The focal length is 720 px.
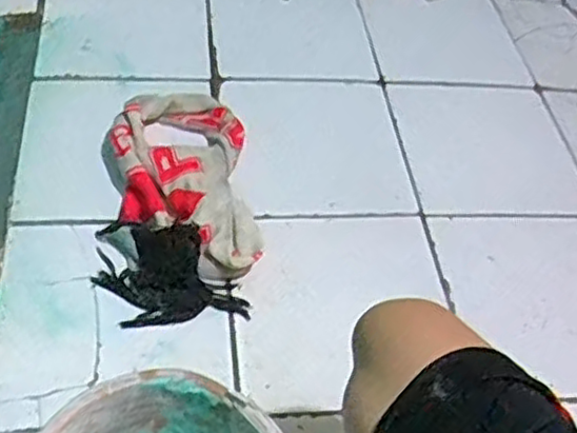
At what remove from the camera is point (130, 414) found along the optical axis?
2.317 feet

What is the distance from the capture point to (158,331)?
0.918 meters

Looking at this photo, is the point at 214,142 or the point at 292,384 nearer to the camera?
the point at 292,384

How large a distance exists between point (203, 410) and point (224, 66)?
3.068 feet

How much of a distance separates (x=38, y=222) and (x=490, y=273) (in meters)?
0.661

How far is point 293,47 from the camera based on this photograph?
4.736 ft

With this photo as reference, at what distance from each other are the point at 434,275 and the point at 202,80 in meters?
0.514

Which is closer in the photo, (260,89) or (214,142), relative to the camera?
(214,142)

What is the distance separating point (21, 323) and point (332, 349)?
1.304ft

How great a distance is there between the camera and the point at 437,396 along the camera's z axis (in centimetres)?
59.1

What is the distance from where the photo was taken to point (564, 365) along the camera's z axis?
107.9cm

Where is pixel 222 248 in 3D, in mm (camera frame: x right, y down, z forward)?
(-89, 42, 968)

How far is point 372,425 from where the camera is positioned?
0.601 metres

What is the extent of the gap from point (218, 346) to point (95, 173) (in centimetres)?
35.4

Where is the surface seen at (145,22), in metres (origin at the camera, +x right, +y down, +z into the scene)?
(-0.272, -0.369, 1.349)

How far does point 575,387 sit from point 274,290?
1.577ft

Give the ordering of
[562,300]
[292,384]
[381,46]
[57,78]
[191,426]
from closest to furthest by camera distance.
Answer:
[191,426]
[292,384]
[562,300]
[57,78]
[381,46]

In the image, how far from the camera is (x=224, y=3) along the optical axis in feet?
4.814

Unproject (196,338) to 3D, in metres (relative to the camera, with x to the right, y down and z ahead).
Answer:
(-0.118, 0.156, 0.918)

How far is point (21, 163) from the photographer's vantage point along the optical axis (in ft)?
3.556

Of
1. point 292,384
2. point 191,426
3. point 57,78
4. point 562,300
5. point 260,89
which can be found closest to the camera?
point 191,426

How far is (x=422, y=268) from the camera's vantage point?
3.429 feet

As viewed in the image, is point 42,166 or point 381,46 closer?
point 42,166
